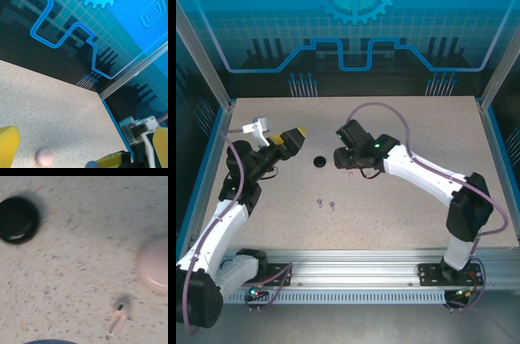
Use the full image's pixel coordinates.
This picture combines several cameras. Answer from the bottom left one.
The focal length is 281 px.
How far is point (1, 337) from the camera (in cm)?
27.8
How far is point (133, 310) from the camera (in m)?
0.252
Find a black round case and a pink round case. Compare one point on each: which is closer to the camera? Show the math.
Black round case: pixel (16, 219), depth ≈ 27.3 cm
Pink round case: pixel (167, 263), depth ≈ 23.3 cm
Depths: 23.3 < 27.3
Closer to the camera: pink round case
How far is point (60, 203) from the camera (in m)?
0.283
